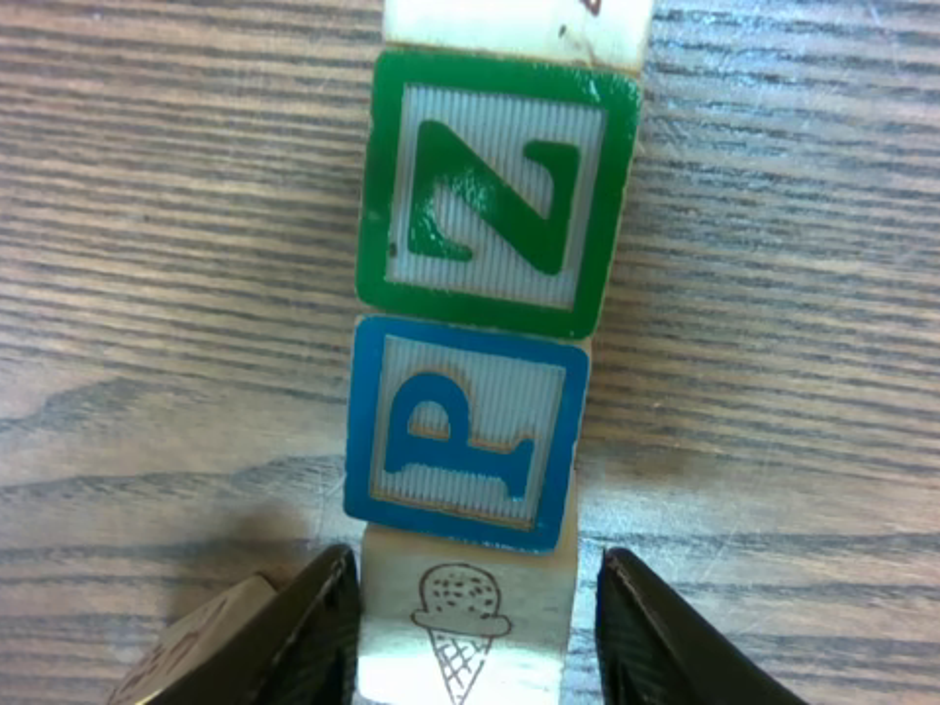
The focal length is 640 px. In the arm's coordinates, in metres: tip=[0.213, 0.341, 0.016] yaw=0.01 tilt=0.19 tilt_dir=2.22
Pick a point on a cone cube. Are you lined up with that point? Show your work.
Cone cube: at (465, 611)
Spot straight below the gripper: (472, 583)
Error right in the picture ≈ -0.001 m
Error up in the picture ≈ -0.002 m
Picture right, in the arm's axes = (cos(yaw), sin(yaw)) = (cos(0.01), sin(0.01)) = (1.000, 0.010)
Picture up, in the arm's axes = (-sin(yaw), cos(yaw)) = (-0.010, 1.000)
Move = error right × picture right + error up × picture up = -0.001 × (1.000, 0.010) + (-0.002) × (-0.010, 1.000) = (-0.001, -0.002) m
Target = tip + move = (0.213, 0.341) + (-0.001, -0.002) = (0.212, 0.339) m
Distance to move = √((-0.001)² + (-0.002)²) = 0.002 m
Lined up (within 0.02 m)? 0.002 < 0.02, so yes
